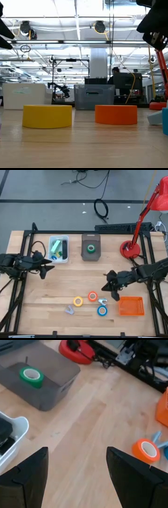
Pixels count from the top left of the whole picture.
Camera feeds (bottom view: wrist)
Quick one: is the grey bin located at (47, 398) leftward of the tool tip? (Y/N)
Y
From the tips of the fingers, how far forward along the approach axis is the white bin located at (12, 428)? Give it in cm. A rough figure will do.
approx. 14 centimetres
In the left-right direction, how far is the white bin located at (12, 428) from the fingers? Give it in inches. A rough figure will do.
left 4 inches
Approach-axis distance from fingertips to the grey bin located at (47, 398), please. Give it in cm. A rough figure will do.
approx. 24 centimetres
